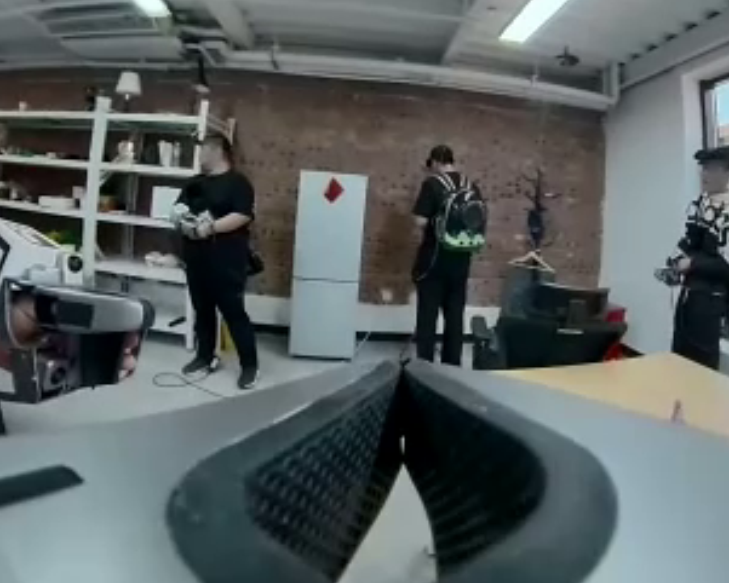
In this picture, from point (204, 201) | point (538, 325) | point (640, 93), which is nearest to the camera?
point (538, 325)

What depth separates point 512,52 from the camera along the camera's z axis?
9.084 feet

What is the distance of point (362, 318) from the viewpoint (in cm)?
355.3

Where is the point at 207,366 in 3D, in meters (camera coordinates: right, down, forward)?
(-1.137, 0.575, 2.694)

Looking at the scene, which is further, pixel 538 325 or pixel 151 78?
pixel 151 78

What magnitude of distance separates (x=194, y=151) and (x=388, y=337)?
2.42 meters

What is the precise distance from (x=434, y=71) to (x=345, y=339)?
2.37 meters

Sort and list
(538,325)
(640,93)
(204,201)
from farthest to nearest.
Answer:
1. (640,93)
2. (204,201)
3. (538,325)

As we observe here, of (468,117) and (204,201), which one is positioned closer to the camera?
(204,201)

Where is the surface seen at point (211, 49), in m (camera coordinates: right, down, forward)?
(-1.415, -2.022, 2.656)

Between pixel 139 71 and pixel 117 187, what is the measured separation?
47.21 inches

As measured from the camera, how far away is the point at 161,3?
178.9cm

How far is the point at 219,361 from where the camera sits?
9.314 feet

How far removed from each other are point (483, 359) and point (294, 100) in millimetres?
2801

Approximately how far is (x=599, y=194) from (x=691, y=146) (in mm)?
1186

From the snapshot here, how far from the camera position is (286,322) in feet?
11.65

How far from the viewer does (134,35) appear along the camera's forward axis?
7.818ft

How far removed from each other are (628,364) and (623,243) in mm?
2595

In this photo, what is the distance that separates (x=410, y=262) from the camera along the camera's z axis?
3480 mm

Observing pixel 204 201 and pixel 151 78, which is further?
pixel 151 78

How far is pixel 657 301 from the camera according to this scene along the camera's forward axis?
108.37 inches

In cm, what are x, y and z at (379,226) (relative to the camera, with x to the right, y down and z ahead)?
(13.1, -60.1, 340.3)

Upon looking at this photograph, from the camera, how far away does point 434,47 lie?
2.93 m
